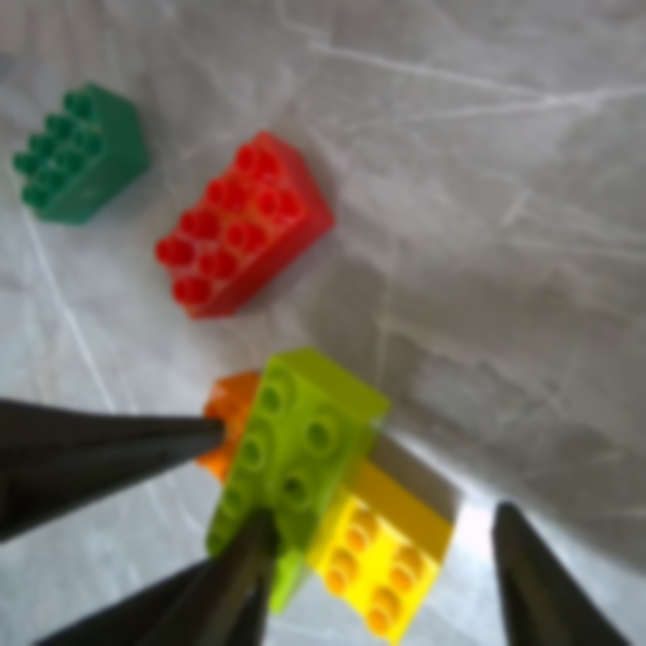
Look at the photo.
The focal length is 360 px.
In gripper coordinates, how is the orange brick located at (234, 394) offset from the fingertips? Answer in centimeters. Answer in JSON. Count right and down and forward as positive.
{"right_cm": -5.2, "down_cm": -0.8, "forward_cm": 4.3}
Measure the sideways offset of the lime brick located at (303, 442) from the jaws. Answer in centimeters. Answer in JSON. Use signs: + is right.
{"right_cm": -1.9}
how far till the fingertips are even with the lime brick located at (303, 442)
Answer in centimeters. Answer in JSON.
{"result_cm": 0.7}
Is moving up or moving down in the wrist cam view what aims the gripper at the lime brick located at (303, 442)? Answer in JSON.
{"result": "up"}
